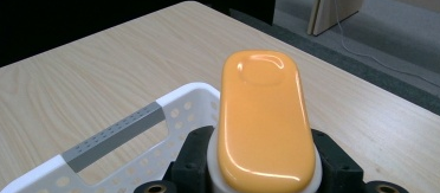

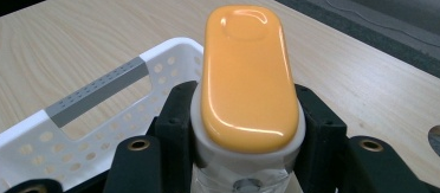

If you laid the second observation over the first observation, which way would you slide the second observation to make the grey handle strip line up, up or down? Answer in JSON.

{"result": "down"}

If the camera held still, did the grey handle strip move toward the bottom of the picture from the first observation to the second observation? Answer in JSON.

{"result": "no"}

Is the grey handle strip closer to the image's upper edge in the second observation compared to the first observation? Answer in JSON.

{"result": "yes"}

